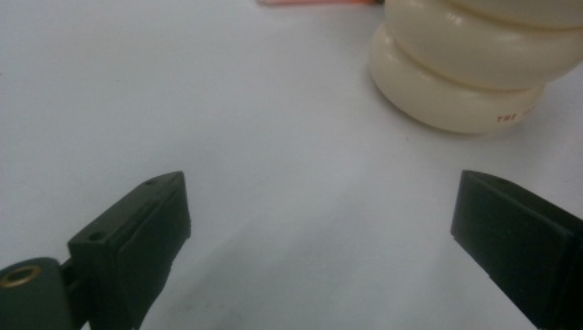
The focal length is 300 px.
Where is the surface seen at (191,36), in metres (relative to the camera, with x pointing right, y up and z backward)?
(-0.071, 0.091, -0.209)

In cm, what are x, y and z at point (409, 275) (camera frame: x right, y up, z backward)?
(5.0, -4.7, -12.6)

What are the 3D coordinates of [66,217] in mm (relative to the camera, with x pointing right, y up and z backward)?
(-97, -23, -127)

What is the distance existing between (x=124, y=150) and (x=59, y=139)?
0.03 m

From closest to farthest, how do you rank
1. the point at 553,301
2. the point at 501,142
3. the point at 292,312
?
the point at 553,301 → the point at 292,312 → the point at 501,142

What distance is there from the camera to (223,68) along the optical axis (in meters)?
0.19

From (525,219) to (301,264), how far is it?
0.08m

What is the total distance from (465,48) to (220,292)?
0.15 metres

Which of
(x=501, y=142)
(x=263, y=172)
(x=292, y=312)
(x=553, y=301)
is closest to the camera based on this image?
(x=553, y=301)

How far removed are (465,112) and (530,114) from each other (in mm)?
77

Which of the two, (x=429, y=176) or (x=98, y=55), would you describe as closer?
(x=429, y=176)

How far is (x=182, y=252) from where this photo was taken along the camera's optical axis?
4.85 inches

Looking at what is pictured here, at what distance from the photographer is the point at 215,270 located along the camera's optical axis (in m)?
0.12

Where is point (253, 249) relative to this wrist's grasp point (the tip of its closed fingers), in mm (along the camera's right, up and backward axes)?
(-26, -28, -13)

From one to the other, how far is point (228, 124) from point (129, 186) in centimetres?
5.9

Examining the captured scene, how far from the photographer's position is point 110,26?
20.7 cm

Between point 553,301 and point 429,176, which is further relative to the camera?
point 429,176

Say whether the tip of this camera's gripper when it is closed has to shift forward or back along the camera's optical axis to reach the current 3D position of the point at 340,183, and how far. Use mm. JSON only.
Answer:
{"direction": "forward", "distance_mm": 36}

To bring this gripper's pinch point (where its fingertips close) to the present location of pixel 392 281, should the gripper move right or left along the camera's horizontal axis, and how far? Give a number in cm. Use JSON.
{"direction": "right", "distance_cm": 3.2}

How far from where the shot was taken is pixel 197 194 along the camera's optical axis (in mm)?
139

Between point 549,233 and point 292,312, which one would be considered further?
point 292,312

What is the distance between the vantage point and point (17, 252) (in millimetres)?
118

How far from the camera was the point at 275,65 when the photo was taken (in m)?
0.20

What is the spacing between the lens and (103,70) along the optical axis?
0.18 m

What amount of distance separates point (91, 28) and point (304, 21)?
0.15 metres

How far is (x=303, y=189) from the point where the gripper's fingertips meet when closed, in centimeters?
3.3

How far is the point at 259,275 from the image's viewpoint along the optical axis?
0.396ft
